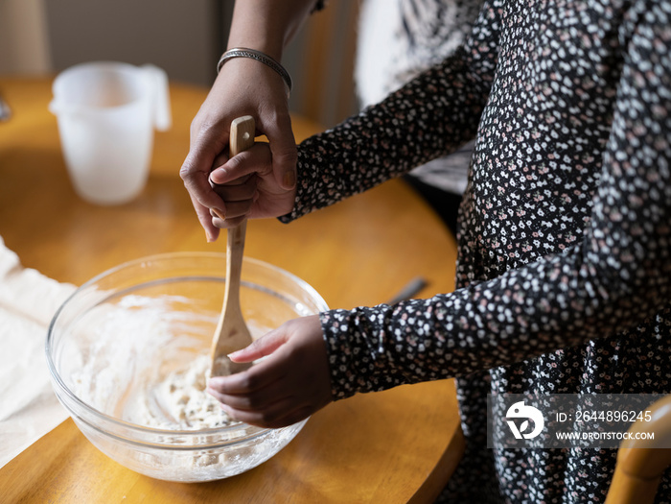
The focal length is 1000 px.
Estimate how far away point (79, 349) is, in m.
0.886
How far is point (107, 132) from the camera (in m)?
1.067
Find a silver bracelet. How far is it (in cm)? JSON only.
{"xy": [259, 59], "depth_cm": 83.9}
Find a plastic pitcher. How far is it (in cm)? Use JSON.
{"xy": [109, 126], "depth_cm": 106.3}
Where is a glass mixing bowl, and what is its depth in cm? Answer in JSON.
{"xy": [157, 347], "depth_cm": 93.7}
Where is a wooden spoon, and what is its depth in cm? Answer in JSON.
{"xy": [231, 298], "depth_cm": 85.3}
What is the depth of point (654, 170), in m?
0.654
